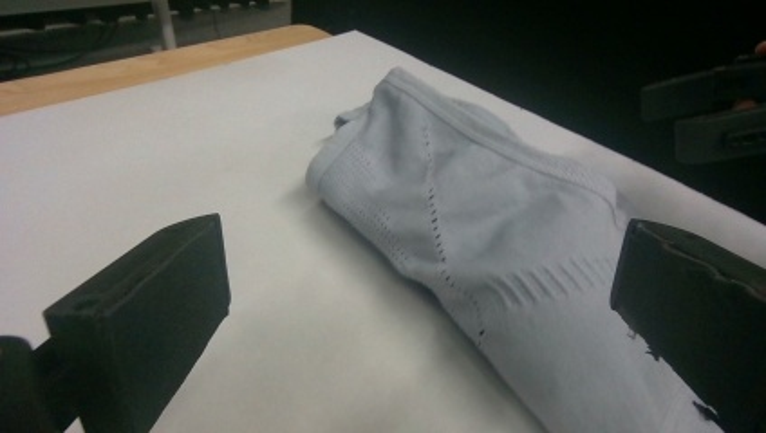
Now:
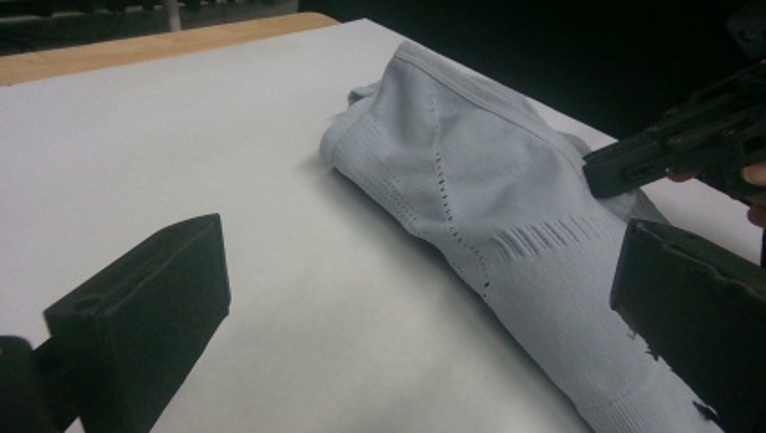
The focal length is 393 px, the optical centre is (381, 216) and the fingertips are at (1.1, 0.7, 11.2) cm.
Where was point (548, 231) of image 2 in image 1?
[547, 278]
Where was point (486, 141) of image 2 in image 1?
[483, 178]
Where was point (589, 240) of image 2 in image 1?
[592, 288]
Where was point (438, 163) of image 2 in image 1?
[431, 200]
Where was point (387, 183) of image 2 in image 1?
[376, 219]
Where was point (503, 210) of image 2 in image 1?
[499, 252]
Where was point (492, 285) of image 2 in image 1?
[487, 334]
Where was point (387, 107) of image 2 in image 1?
[377, 136]
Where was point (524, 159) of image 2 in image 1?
[523, 197]
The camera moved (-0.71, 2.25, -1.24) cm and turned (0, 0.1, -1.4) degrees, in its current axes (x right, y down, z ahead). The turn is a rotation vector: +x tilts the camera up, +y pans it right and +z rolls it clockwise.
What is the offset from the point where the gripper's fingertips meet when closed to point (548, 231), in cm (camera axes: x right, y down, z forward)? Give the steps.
Same point in image 1: (547, 278)
Lens distortion: small
Corrected for the turn = (547, 278) rotated by (0, -0.1, 1.4) degrees = (545, 282)
Disparity in y = 282 - 231 = 51 px
Pixels from centre = 282 - 216 = 66 px
Depth = (focal length × move down - pixels from centre × move ahead) / disparity = (393 × 2.25 - 66 × (-1.24)) / 51 = (884.25 - (-81.84)) / 51 = 966.09 / 51 = 18.9 cm
Right of the camera = (x - centre x) × depth / focal length = (548 - 381) × 18.9 / 393 = 8.0 cm
Down from the camera = (y - centre y) × depth / focal length = (231 - 216) × 18.9 / 393 = 0.7 cm
From the fingertips = (right, down, depth) - fingertips = (8.0, 0.7, 18.9) - (1.1, 0.7, 11.2) = (6.9, 0.0, 7.7) cm
Between the fingers? no
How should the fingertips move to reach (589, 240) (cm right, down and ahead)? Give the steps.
Same point in image 1: (592, 288)
Lens distortion: small
Corrected for the turn = (592, 288) rotated by (0, -0.1, 1.4) degrees = (589, 293)
Disparity in y = 293 - 240 = 53 px
Pixels from centre = 293 - 216 = 77 px
Depth = (focal length × move down - pixels from centre × move ahead) / disparity = (393 × 2.25 - 77 × (-1.24)) / 53 = (884.25 - (-95.48)) / 53 = 979.73 / 53 = 18.5 cm
Right of the camera = (x - centre x) × depth / focal length = (589 - 381) × 18.5 / 393 = 9.8 cm
Down from the camera = (y - centre y) × depth / focal length = (240 - 216) × 18.5 / 393 = 1.1 cm
From the fingertips = (right, down, depth) - fingertips = (9.8, 1.1, 18.5) - (1.1, 0.7, 11.2) = (8.7, 0.4, 7.3) cm
Between the fingers? no
